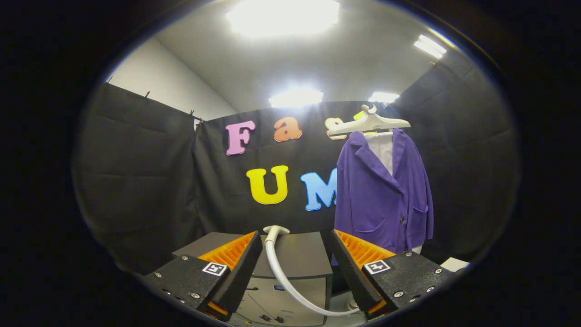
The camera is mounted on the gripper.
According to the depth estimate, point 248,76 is 182.2 cm from the camera.
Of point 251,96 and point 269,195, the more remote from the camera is point 251,96.
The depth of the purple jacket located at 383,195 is 44.6 cm.
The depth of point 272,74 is 190.9 cm.
